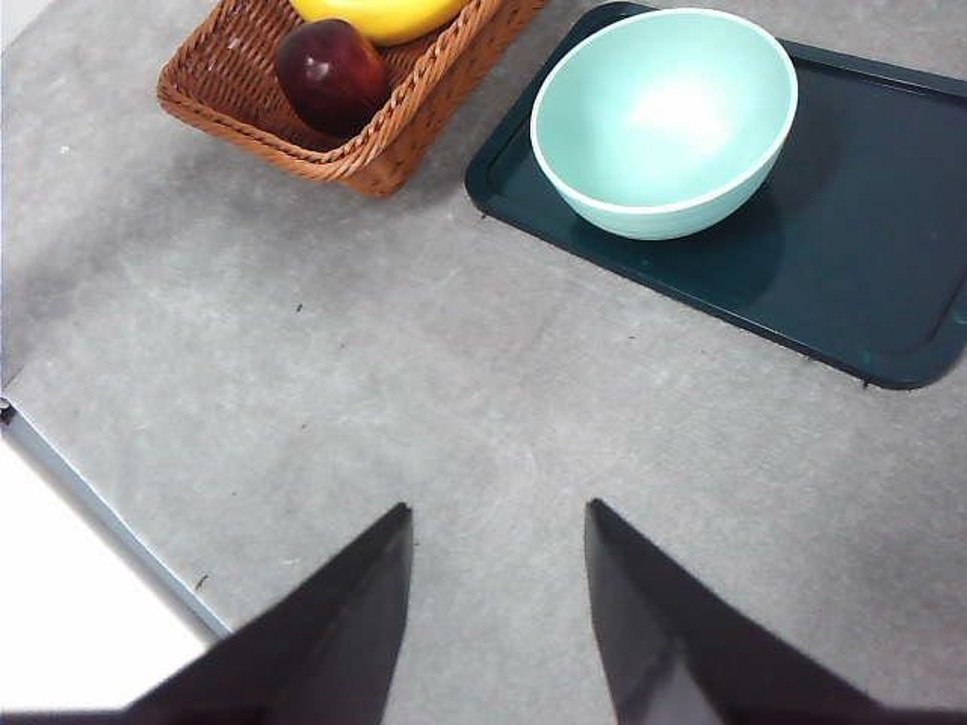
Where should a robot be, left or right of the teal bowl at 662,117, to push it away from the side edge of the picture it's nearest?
right

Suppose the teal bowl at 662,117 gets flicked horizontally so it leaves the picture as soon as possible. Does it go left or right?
right

